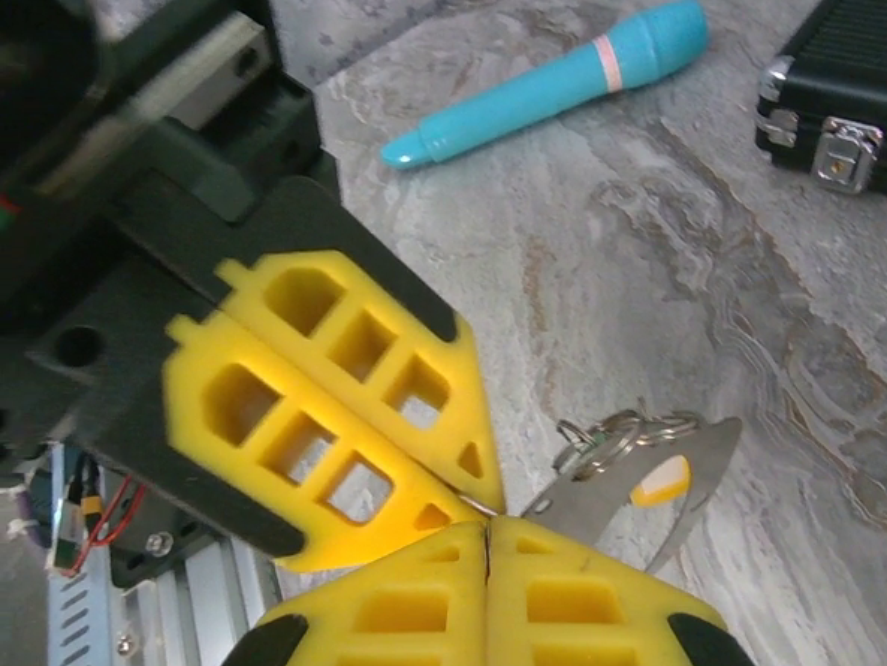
What up/down adjustment of the end effector, in its own frame, centers it on the black case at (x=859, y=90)? In millimeters, please.
up 58 millimeters
Lateral offset, tool tip to the black case? In millimeters, please.
right 177 millimeters
What is the projected distance from the fingertips to the black case along the approach direction? In millimeters, please.
223 millimeters
